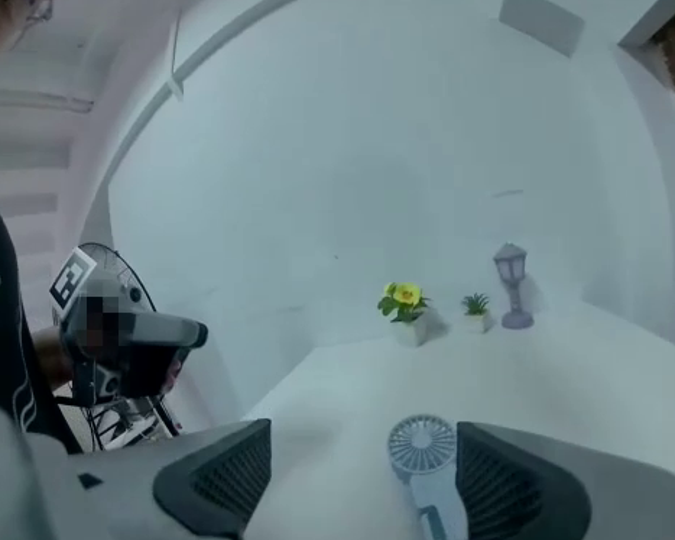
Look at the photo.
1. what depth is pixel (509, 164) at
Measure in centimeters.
Pixel (509, 164) sits about 42.7 cm away.
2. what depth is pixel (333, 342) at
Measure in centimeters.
Pixel (333, 342) sits about 64.3 cm away.
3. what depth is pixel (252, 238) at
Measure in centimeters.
Pixel (252, 238) sits about 71.5 cm away.
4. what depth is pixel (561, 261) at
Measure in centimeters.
Pixel (561, 261) sits about 38.8 cm away.
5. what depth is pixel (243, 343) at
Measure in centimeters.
Pixel (243, 343) sits about 78.6 cm away.
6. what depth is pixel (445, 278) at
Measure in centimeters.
Pixel (445, 278) sits about 50.8 cm away.
